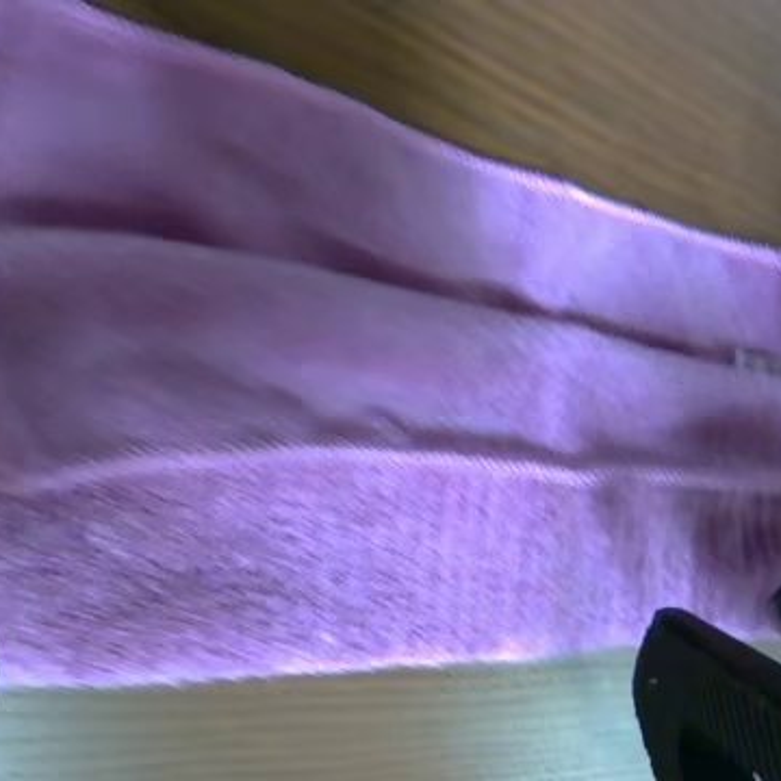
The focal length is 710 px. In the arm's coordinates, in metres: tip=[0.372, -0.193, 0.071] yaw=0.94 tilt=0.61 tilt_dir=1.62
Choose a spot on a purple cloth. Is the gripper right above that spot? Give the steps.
Purple cloth: pixel (341, 404)
Where the gripper would land: (144, 513)
Offset right in the image ≈ 0.047 m
Offset up in the image ≈ 0.023 m
Image right, in the arm's axes = (cos(yaw), sin(yaw)) = (cos(0.94), sin(0.94)) = (0.590, 0.808)
Image up, in the arm's axes = (-sin(yaw), cos(yaw)) = (-0.808, 0.590)
Move = offset right × image right + offset up × image up = 0.047 × (0.590, 0.808) + 0.023 × (-0.808, 0.590) = (0.009, 0.052) m
Target = tip + move = (0.372, -0.193) + (0.009, 0.052) = (0.381, -0.141) m
Distance to move = √(0.009² + 0.052²) = 0.053 m
Lined up (within 0.02 m)? 0.053 ≥ 0.02, so no
